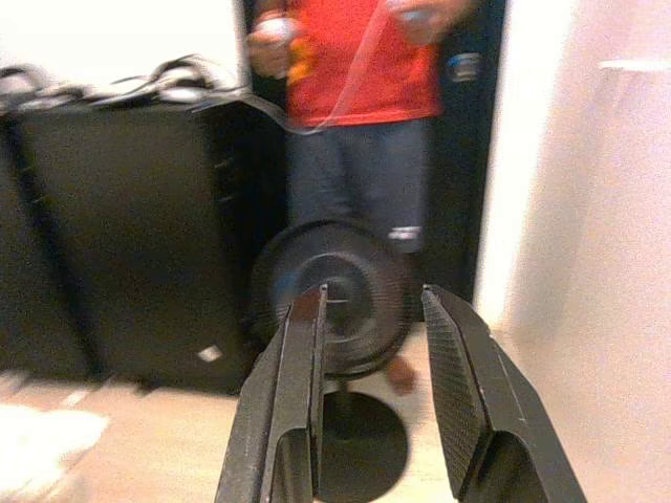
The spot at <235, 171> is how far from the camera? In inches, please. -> ~40.1 inches.
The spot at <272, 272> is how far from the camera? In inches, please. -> ~35.5 inches.
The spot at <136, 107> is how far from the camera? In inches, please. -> ~36.1 inches.
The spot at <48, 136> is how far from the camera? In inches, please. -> ~37.2 inches.
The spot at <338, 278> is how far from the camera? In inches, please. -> ~34.6 inches.
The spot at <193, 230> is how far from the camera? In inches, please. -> ~38.9 inches.
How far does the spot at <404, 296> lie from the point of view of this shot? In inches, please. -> ~33.7 inches.
